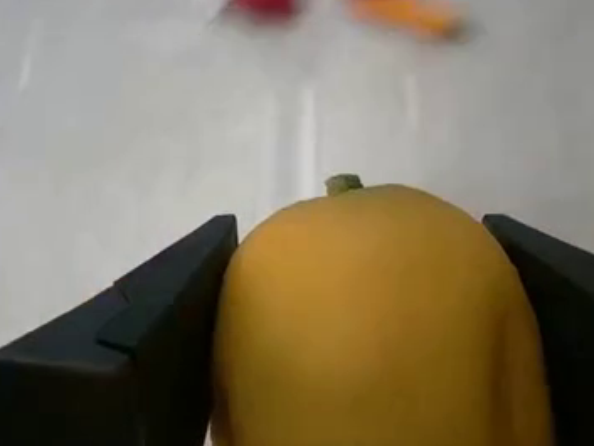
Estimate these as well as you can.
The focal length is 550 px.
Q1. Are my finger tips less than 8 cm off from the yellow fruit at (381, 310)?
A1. Yes

